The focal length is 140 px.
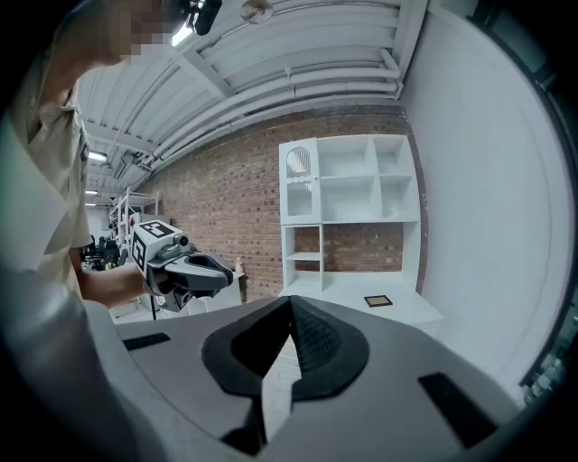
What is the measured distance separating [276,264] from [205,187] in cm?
143.7

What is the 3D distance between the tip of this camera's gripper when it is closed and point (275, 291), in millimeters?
1454

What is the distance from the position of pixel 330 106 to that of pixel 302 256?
162.2 centimetres

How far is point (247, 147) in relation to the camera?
1.467 m

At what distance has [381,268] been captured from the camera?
110.3cm

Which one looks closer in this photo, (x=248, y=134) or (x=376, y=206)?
(x=376, y=206)

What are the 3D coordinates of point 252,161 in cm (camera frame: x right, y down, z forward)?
(-43.6, -78.2, 144.5)

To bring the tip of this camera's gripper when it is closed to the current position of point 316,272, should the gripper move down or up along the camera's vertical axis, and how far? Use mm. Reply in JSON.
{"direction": "down", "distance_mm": 342}

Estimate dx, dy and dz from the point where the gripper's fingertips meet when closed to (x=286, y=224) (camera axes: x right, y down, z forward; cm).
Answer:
(-2.0, -9.5, 89.8)

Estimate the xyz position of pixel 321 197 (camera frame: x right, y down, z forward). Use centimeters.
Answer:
(21.7, -23.1, 93.7)

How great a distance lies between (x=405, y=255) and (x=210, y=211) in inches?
85.66

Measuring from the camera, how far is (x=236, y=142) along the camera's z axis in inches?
59.65

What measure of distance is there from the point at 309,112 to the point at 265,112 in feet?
1.592

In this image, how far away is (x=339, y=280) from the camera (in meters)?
1.125

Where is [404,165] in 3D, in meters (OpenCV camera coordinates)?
(0.886, -0.502, 0.823)

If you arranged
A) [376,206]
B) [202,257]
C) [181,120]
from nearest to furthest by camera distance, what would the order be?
[202,257] → [376,206] → [181,120]

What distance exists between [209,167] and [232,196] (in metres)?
0.647

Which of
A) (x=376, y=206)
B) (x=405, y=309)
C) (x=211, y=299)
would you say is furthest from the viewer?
(x=211, y=299)

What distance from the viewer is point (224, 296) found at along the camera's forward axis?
116.7 cm

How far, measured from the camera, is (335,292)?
36.46 inches

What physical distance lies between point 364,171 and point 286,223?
0.809 m

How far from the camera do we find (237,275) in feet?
4.620

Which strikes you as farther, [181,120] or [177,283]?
[181,120]

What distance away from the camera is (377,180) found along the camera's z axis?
0.824 metres

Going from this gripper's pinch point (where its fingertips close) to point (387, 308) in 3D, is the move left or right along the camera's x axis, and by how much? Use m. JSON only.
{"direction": "right", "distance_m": 0.583}

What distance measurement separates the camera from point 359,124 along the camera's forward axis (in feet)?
3.634

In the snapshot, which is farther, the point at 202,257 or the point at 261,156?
the point at 261,156
